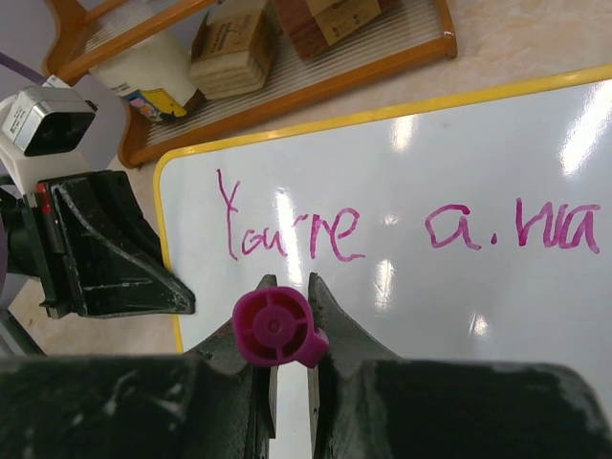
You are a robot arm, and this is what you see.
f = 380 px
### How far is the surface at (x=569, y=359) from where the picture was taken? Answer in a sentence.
Its depth is about 158 mm.

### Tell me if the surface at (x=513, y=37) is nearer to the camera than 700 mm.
Yes

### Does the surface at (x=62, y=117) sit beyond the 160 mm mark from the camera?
Yes

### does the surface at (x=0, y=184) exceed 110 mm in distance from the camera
Yes

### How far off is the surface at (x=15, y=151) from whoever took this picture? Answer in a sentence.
It's about 243 mm away.

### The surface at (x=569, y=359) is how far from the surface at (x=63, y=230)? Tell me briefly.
~297 mm

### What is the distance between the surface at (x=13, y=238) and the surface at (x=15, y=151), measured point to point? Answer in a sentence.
The distance is about 66 mm.

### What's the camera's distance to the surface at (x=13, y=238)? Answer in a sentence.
I'd say 268 mm.

